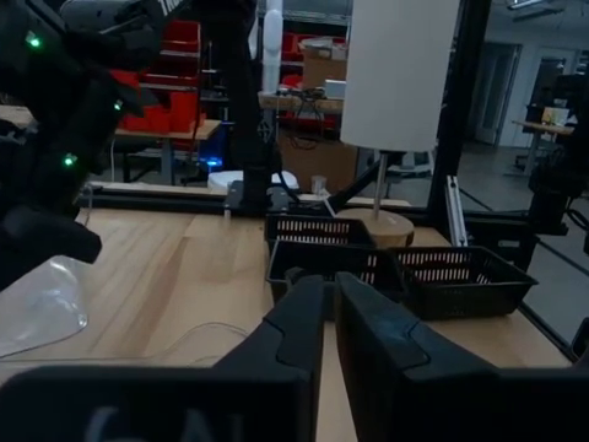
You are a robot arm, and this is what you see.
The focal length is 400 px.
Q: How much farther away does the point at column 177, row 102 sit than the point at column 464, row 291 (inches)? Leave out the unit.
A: 66.7
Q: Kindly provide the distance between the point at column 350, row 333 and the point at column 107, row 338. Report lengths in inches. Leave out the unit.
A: 15.2
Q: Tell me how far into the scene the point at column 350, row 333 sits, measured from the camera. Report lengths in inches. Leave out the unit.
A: 3.4
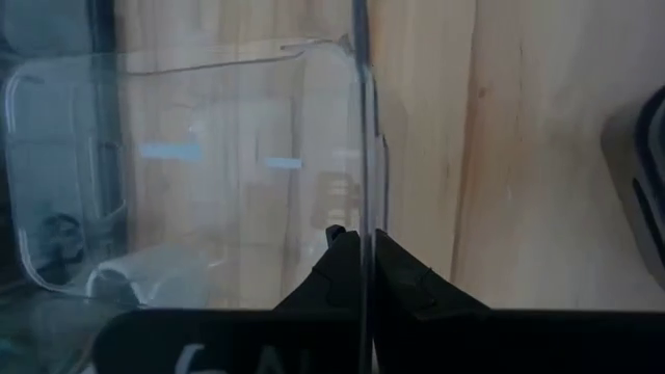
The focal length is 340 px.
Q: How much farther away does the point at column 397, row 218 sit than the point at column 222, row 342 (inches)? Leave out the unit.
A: 9.7
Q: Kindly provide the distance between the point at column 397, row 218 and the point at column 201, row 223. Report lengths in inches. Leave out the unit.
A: 8.5
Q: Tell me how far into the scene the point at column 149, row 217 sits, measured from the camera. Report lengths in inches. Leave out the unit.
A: 15.4
